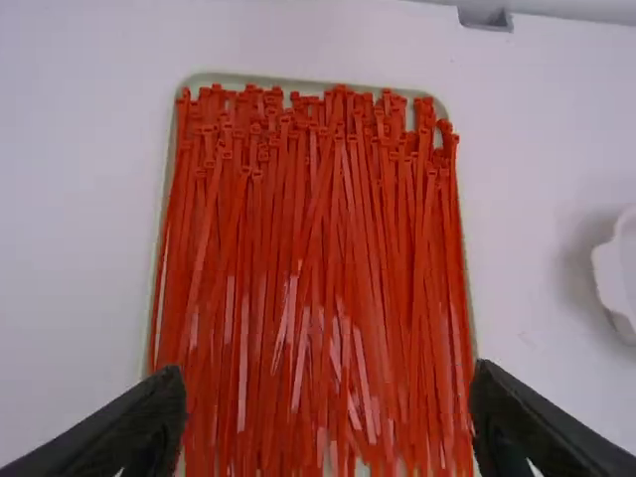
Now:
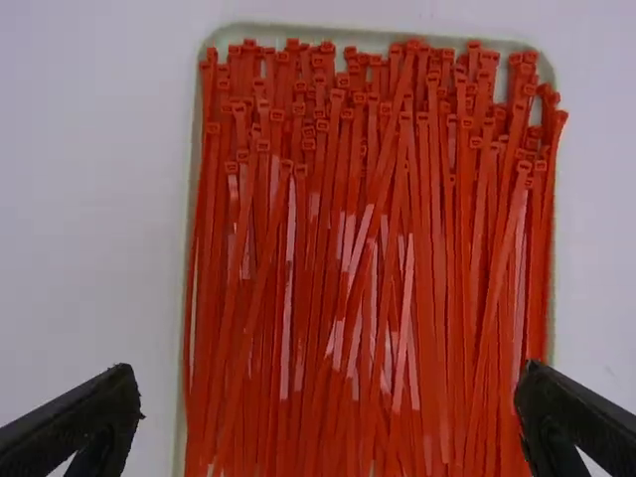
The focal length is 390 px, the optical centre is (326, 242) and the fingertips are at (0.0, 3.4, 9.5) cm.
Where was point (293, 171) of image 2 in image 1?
[251, 175]
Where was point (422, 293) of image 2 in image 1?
[361, 268]
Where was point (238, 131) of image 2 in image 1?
[207, 146]
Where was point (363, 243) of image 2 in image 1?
[309, 230]
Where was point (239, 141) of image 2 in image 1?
[207, 154]
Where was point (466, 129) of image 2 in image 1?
[385, 146]
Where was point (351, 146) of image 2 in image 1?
[297, 158]
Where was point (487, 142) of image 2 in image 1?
[402, 156]
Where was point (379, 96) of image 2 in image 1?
[317, 124]
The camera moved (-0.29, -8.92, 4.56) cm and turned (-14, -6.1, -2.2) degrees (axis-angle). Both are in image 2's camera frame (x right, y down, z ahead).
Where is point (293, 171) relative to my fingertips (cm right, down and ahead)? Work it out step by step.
Same point in image 1: (251, 175)
Lens distortion: small
With the camera's turn undone = (251, 175) rotated by (14, 6.1, 2.2) degrees = (294, 70)
Parallax in y = 70 - 171 = -101 px
Pixels from centre = 70 - 242 = -172 px
Depth = (focal length * move down - pixels from centre * move ahead) / parallax = (390 * (-8.92) - (-172) * 4.56) / (-101) = (-3478.8 - (-784.32)) / (-101) = -2694.48 / (-101) = 26.7 cm
Right of the camera = (x - centre x) * depth / focal length = (293 - 326) * 26.7 / 390 = -2.3 cm
Down from the camera = (y - centre y) * depth / focal length = (171 - 242) * 26.7 / 390 = -4.9 cm
Offset = (right, down, depth) - fingertips = (-2.3, -4.9, 26.7) - (0.0, 3.4, 9.5) = (-2.3, -8.3, 17.2) cm
Between the fingers? no
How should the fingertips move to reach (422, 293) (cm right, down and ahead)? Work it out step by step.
Same point in image 1: (361, 268)
Lens distortion: small
With the camera's turn undone = (361, 268) rotated by (14, 6.1, 2.2) degrees = (405, 174)
Parallax in y = 174 - 293 = -119 px
Pixels from centre = 174 - 242 = -68 px
Depth = (focal length * move down - pixels from centre * move ahead) / parallax = (390 * (-8.92) - (-68) * 4.56) / (-119) = (-3478.8 - (-310.08)) / (-119) = -3168.72 / (-119) = 26.6 cm
Right of the camera = (x - centre x) * depth / focal length = (422 - 326) * 26.6 / 390 = 6.5 cm
Down from the camera = (y - centre y) * depth / focal length = (293 - 242) * 26.6 / 390 = 3.5 cm
Offset = (right, down, depth) - fingertips = (6.5, 3.5, 26.6) - (0.0, 3.4, 9.5) = (6.5, 0.1, 17.1) cm
Between the fingers? no
